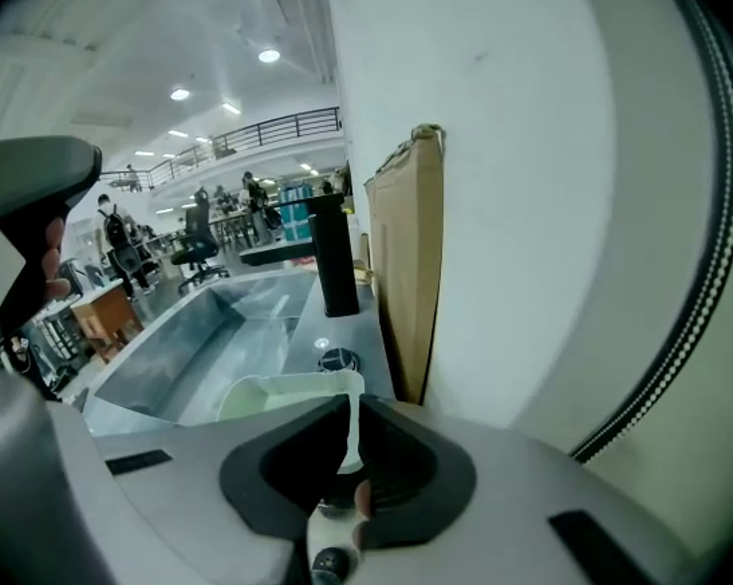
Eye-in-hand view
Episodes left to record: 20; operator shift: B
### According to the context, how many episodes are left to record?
20 episodes

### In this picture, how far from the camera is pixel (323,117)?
485.6 centimeters

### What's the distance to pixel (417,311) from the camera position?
15.2 centimeters

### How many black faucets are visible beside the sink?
One faucet

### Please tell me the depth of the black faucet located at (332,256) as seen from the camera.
26.7 centimeters

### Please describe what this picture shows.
The picture shows a wide-angle view past a dark gripper toward a metal sink with a black faucet and a pale green container, with a large, busy indoor workspace in the background.

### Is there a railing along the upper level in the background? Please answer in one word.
Yes

